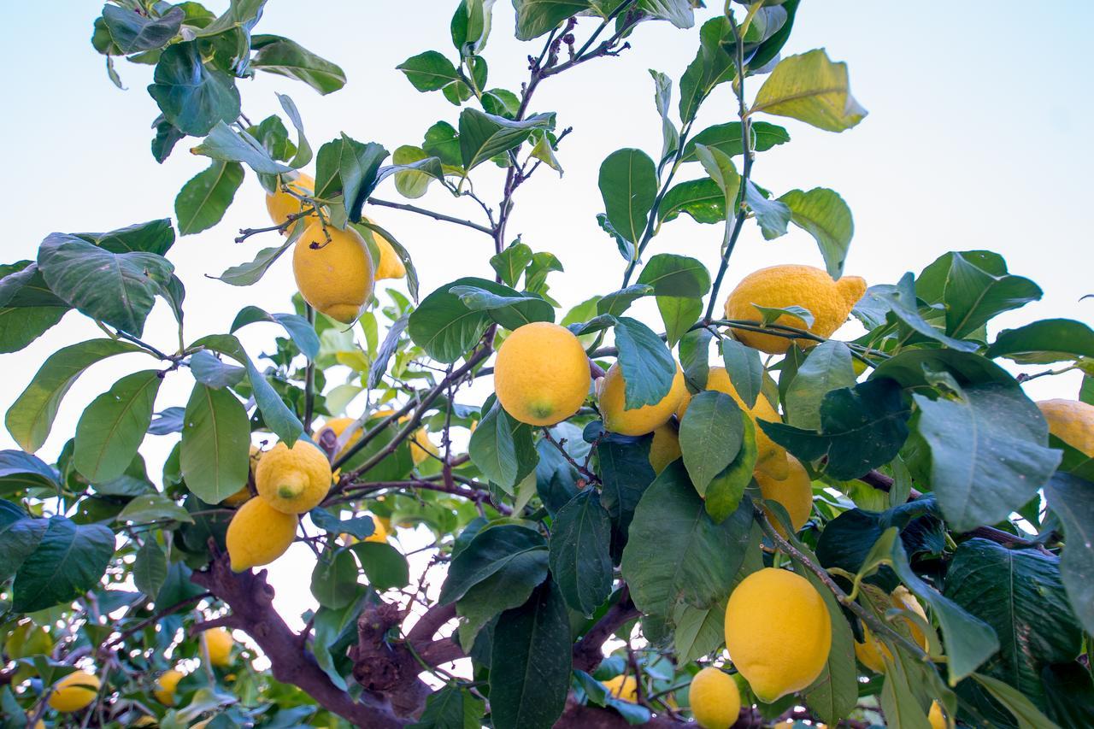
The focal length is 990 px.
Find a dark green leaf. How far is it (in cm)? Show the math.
Pixel: (850, 429)
Endpoints: (786, 449), (910, 412)
Size in the image = √((910 - 786)² + (449 - 412)²) = 129 px
Physical size ≈ 7.6 cm
Depth = focal length · physical size / size in the image = 990 · 7.6 / 129 = 58.3 cm
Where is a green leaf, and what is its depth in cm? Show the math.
Pixel: (1015, 608)
Endpoints: (973, 538), (1042, 701)
Size in the image = √((1042 - 973)² + (701 - 538)²) = 177 px
Physical size ≈ 10.1 cm
Depth = focal length · physical size / size in the image = 990 · 10.1 / 177 = 56.5 cm
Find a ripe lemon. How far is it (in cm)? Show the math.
Pixel: (793, 295)
Endpoints: (726, 312), (866, 291)
Size in the image = √((866 - 726)² + (312 - 291)²) = 142 px
Physical size ≈ 10.0 cm
Depth = focal length · physical size / size in the image = 990 · 10.0 / 142 = 69.7 cm
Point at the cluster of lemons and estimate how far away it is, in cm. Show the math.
Pixel: (331, 255)
Endpoints: (278, 190), (367, 302)
Size in the image = √((367 - 278)² + (302 - 190)²) = 143 px
Physical size ≈ 11.6 cm
Depth = focal length · physical size / size in the image = 990 · 11.6 / 143 = 80.3 cm
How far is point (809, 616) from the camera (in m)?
0.567
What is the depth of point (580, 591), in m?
0.653
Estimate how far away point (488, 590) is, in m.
0.707
